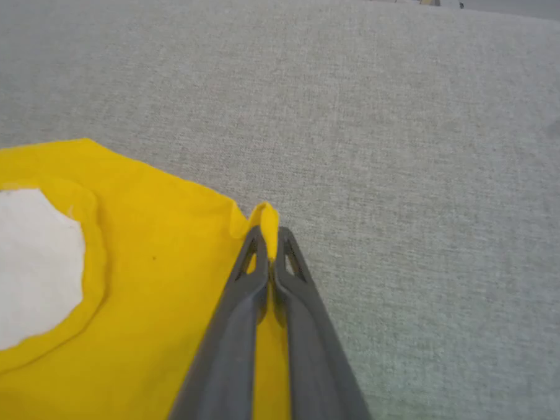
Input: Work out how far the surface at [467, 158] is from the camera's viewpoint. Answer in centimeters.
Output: 13.5cm
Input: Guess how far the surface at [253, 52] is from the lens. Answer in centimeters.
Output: 16.6cm
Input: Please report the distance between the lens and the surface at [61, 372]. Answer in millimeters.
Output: 96mm
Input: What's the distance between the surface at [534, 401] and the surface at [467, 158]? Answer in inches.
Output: 3.5in
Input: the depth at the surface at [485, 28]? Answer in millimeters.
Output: 179mm
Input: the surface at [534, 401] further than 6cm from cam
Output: yes
